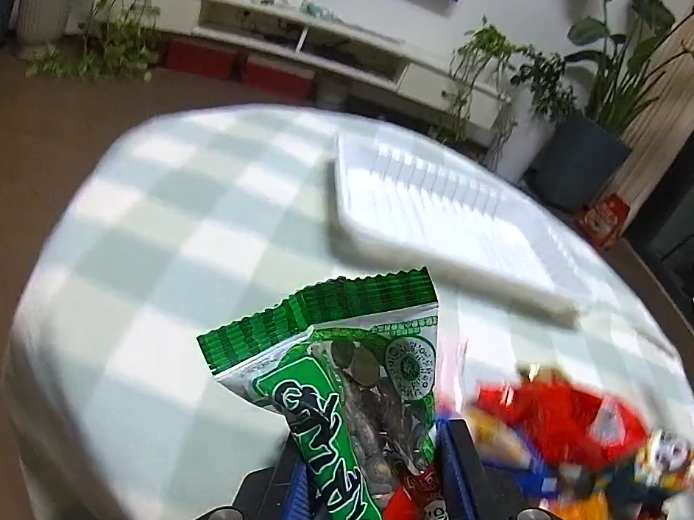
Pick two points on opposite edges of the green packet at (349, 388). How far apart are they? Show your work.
True size ≈ 5.9 cm
Endpoints: (304, 288), (395, 489)
Size in the image = √((395 − 304)² + (489 − 288)²) = 221 px
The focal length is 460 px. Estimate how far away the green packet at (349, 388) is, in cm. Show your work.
Depth = focal length × true size / size in the image = 460 × 5.9 / 221 = 12.3 cm
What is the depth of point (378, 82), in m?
2.032
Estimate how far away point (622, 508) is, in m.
0.269
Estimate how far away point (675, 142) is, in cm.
239.3
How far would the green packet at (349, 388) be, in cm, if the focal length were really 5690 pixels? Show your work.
Depth = focal length × true size / size in the image = 5690 × 5.9 / 221 = 151.9 cm
